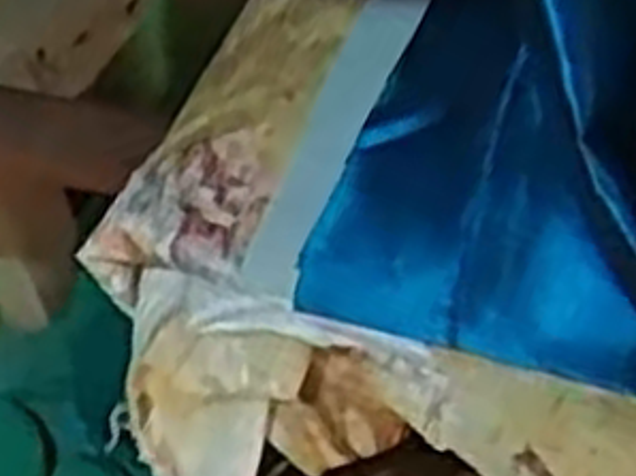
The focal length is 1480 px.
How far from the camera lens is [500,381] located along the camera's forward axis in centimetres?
54.0

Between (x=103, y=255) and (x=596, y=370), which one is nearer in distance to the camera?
(x=596, y=370)

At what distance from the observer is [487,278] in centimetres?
52.6

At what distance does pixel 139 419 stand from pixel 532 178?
188mm

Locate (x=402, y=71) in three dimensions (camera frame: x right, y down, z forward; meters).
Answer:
(0.033, -0.065, 0.578)

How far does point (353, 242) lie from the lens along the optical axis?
54.6cm

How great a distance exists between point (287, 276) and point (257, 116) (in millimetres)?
74

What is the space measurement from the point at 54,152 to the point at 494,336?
267mm

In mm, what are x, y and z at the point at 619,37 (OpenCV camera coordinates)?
(91, -61, 445)

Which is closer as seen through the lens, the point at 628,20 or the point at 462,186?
the point at 628,20

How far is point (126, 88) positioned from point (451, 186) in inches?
22.97

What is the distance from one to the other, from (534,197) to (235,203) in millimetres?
116

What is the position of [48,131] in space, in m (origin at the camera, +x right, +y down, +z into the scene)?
(-0.124, -0.049, 0.704)

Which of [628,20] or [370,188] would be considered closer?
[628,20]

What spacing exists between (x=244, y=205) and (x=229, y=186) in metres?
0.010

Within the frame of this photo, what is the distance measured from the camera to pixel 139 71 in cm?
109.3

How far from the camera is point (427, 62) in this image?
57.1cm

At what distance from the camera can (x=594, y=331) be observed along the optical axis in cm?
51.4

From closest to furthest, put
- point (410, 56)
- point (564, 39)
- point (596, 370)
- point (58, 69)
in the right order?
point (564, 39), point (596, 370), point (410, 56), point (58, 69)

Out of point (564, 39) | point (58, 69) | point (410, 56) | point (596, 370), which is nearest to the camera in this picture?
point (564, 39)

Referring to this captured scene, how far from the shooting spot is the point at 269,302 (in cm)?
55.8

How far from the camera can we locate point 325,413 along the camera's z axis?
1.965 ft

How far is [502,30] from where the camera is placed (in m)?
0.548
